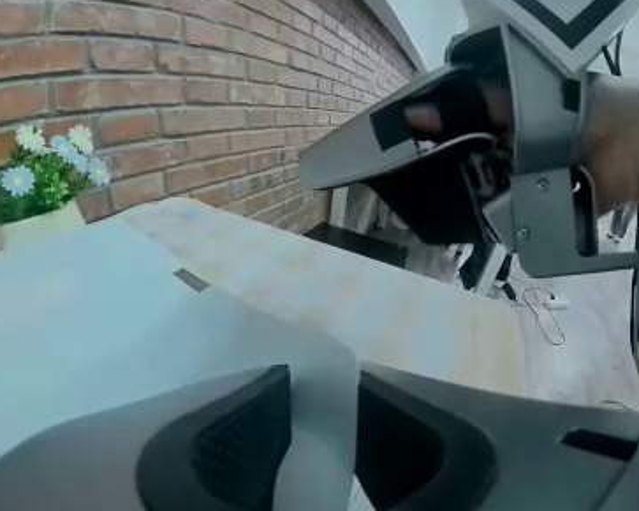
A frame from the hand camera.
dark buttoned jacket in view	0
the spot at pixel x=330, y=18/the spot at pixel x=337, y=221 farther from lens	the spot at pixel x=337, y=221
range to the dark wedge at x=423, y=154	10.9 cm
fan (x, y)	can't see any fan
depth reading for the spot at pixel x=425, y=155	10.9 cm
